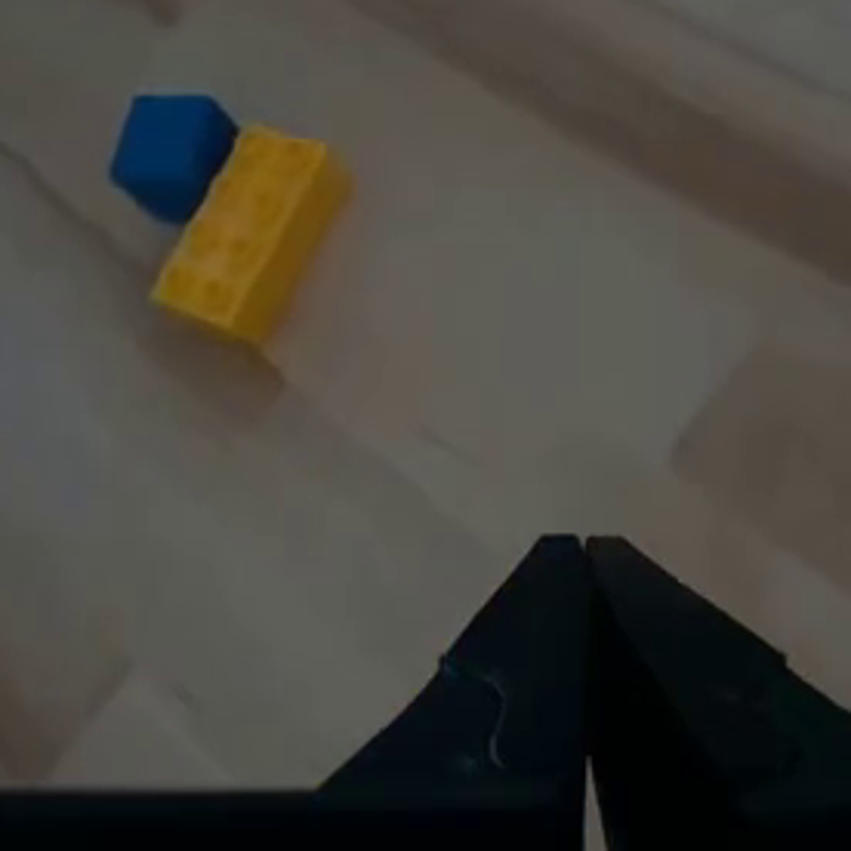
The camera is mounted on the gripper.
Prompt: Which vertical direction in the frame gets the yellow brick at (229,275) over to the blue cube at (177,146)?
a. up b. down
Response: a

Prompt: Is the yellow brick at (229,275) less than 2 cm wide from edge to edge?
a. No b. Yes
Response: a

